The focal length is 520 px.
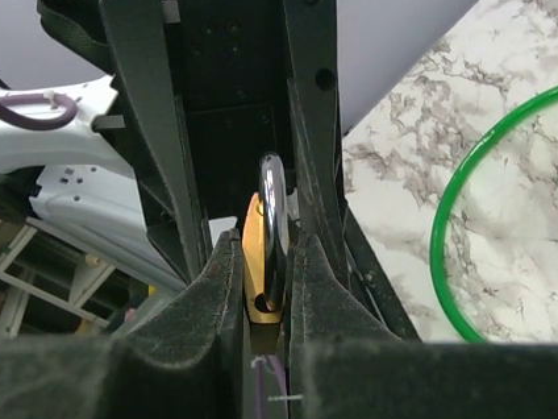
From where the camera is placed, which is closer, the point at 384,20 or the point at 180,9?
the point at 180,9

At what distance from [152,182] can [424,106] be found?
19.92 inches

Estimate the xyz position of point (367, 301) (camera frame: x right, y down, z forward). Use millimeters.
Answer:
(94, 96, 546)

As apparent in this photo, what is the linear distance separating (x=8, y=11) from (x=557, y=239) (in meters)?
0.668

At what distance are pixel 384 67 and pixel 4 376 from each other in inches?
30.49

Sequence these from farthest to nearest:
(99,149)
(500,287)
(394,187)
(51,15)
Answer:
(394,187) > (500,287) > (99,149) > (51,15)

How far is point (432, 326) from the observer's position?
0.466 meters

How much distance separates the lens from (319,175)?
0.175m

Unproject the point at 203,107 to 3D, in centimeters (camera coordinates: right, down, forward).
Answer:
(-3.1, -4.1, 20.9)

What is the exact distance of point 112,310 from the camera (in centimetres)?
285.4

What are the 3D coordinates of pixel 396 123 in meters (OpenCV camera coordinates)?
(0.155, -0.114, 0.669)

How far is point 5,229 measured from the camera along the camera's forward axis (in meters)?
2.424

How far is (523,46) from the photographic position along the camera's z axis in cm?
55.9

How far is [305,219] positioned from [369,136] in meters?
0.533

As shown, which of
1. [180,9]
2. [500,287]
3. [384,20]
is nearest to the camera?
[180,9]

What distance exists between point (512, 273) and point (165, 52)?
36.1cm

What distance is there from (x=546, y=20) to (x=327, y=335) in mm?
601

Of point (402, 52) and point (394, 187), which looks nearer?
point (394, 187)

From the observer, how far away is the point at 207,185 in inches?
8.76

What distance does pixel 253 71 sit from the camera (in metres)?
0.206

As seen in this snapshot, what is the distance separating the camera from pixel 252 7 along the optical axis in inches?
7.70

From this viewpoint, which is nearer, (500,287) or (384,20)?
(500,287)

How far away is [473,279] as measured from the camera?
45.8 cm
